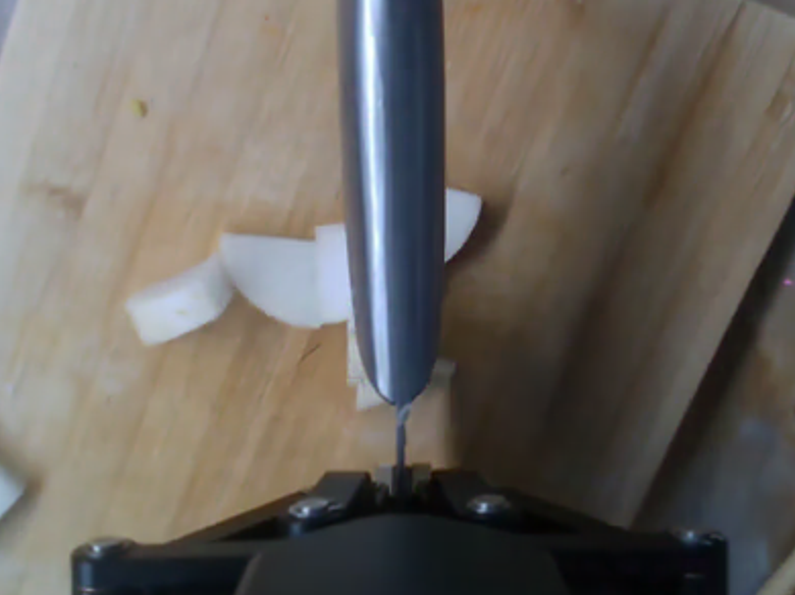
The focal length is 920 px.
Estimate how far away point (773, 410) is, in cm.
30.3
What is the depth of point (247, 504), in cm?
29.6
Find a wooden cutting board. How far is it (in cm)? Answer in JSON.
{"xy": [645, 94], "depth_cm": 27.0}
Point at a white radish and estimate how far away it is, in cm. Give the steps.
Position in the image: (182, 302)
Edge pixels: (135, 325), (230, 281)
Size in pixels = sqrt((230 - 135)^2 + (325 - 281)^2) = 105 px
Physical size ≈ 3.1 cm
Depth = focal length * physical size / size in pixels = 920 * 3.1 / 105 = 27.2 cm
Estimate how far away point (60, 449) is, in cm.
29.6
